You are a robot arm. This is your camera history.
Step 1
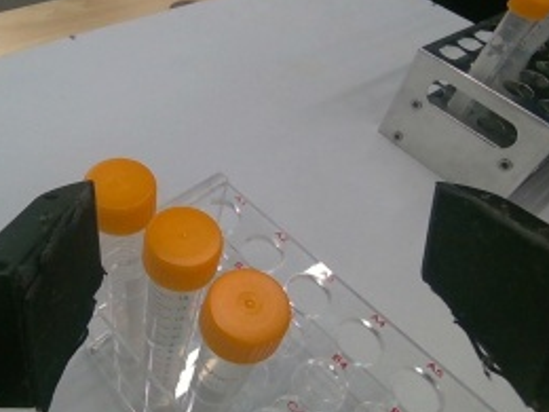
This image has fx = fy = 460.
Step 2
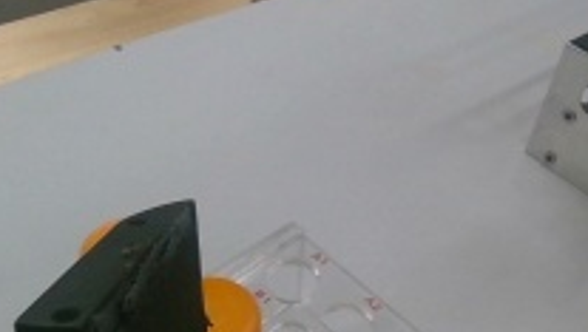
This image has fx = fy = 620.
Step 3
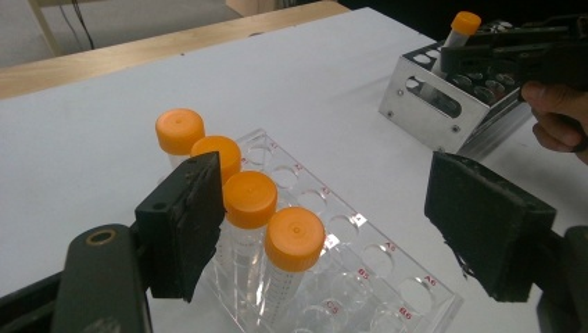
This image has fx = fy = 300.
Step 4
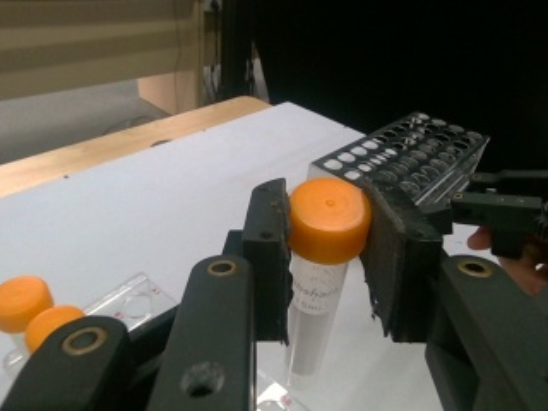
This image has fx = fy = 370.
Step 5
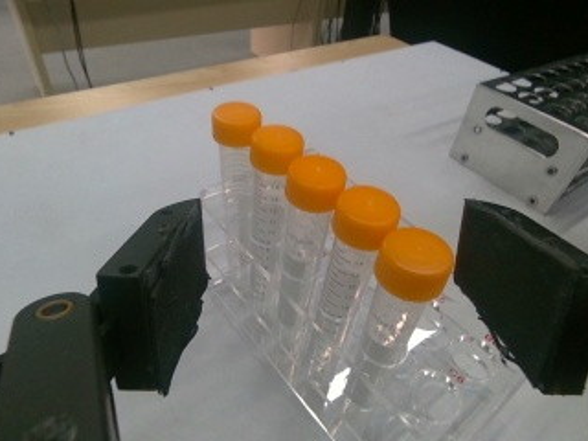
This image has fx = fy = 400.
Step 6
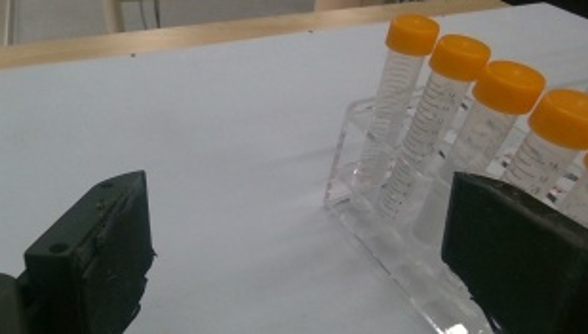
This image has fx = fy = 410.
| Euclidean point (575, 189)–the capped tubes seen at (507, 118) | 32 millimeters |
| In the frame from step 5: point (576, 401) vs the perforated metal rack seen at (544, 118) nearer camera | point (576, 401) |
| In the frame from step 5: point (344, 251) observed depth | 132 millimeters |
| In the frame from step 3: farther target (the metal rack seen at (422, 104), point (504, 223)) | the metal rack seen at (422, 104) |
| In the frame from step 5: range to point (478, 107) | 345 millimeters |
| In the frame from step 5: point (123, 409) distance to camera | 189 millimeters |
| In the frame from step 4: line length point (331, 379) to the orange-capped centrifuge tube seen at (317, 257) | 200 millimeters |
